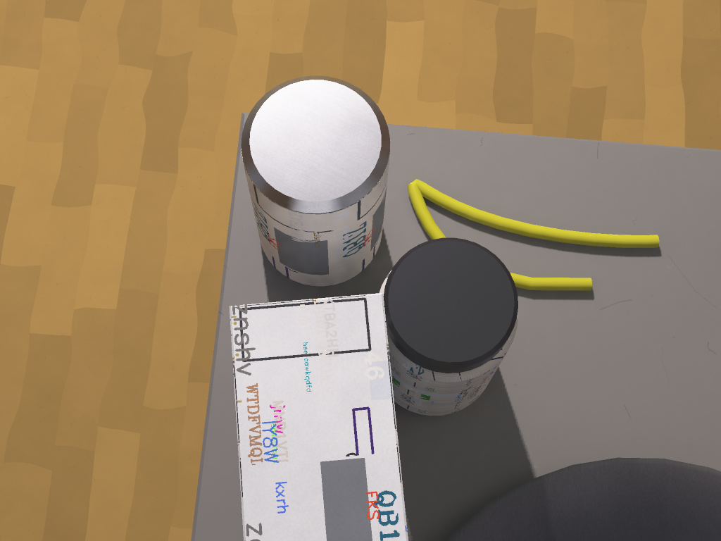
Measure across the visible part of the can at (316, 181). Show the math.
True span ~ 6.2 cm
Edges: (247, 181), (386, 181)
Span in the image = 386 - 247 = 139 px
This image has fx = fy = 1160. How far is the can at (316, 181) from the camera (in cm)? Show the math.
Distance from the camera = focal length * true span / span in the image = 1160 * 6.2 / 139 = 51.7 cm
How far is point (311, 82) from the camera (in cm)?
51.9
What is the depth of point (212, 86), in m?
1.526
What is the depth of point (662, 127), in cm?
151.8
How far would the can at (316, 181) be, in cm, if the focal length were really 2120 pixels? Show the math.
Distance from the camera = focal length * true span / span in the image = 2120 * 6.2 / 139 = 94.6 cm
